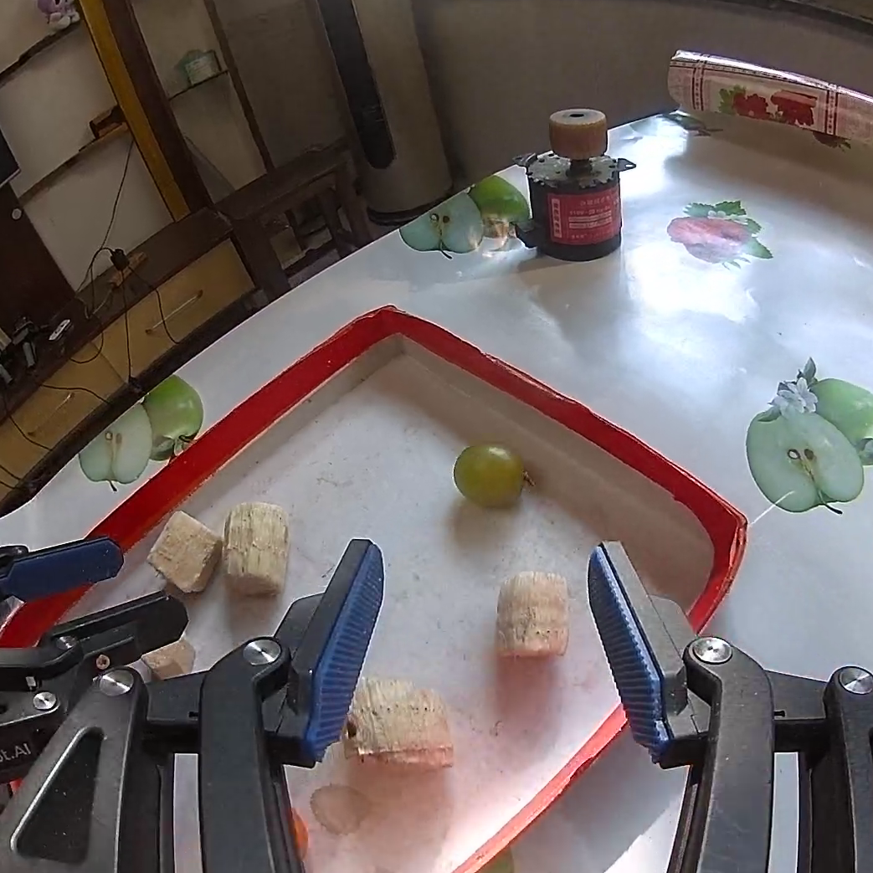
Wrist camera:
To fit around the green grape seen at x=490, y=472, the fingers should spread 2.8 centimetres.
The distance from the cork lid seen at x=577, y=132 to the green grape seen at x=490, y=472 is 19.4 centimetres.
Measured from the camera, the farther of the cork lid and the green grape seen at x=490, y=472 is the cork lid.
